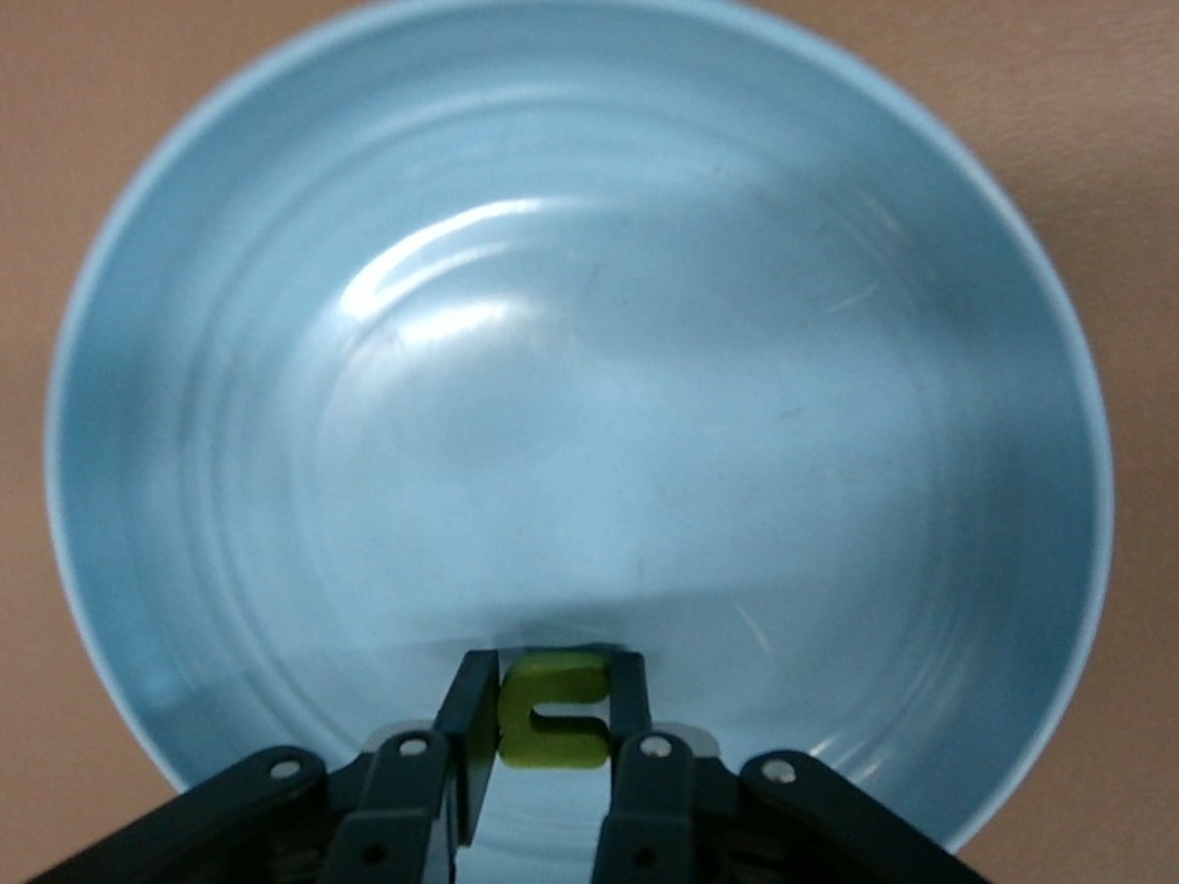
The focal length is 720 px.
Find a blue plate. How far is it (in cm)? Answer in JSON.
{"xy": [513, 323], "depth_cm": 14.5}
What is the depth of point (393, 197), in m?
0.138
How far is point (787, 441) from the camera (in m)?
0.146
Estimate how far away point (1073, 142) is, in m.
0.132
